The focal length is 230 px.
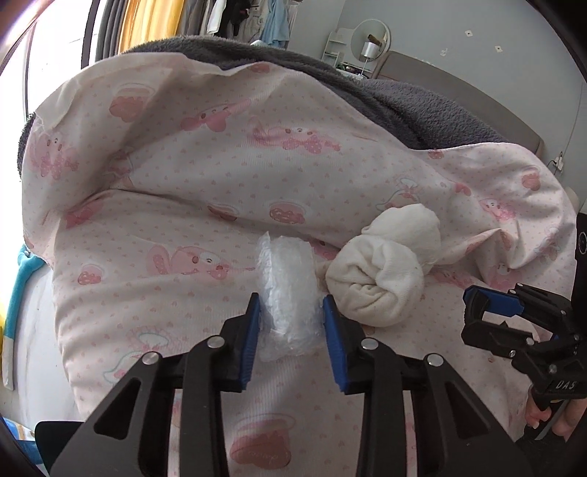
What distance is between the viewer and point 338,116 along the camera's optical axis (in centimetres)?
21.7

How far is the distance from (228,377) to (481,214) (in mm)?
289

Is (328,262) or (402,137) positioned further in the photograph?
(402,137)

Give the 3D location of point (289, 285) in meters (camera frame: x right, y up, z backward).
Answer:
(-0.001, -0.021, -0.114)

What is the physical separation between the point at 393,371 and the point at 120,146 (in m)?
0.236

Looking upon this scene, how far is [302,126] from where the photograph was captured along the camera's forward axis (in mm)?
188

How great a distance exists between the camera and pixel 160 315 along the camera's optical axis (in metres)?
0.114

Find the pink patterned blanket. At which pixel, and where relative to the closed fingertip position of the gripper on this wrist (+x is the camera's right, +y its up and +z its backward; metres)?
(165,205), offset (-0.116, 0.070, -0.053)

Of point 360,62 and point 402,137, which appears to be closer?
point 402,137

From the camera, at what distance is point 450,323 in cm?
16.4

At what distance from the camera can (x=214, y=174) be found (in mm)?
167

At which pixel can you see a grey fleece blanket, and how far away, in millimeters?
(403,106), 252 millimeters

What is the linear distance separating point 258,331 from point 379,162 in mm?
172

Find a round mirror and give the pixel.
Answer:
[368,42]

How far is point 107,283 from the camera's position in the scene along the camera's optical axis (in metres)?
0.117

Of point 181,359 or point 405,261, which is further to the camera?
point 405,261

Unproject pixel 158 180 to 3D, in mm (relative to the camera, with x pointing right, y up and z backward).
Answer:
(-116, 55, -166)

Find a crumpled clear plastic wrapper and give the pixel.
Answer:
(288, 293)

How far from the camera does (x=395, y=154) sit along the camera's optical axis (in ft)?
0.650

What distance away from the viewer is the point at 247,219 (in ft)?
0.636

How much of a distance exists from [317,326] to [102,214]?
0.211 m
